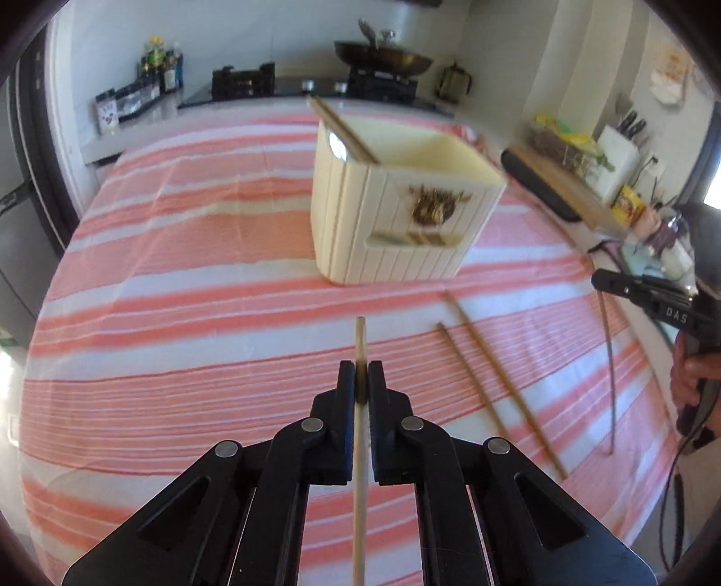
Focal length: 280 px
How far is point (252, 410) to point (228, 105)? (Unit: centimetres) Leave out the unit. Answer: 61.6
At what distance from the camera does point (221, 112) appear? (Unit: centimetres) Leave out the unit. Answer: 43.0
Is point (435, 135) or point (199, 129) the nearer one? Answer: point (435, 135)
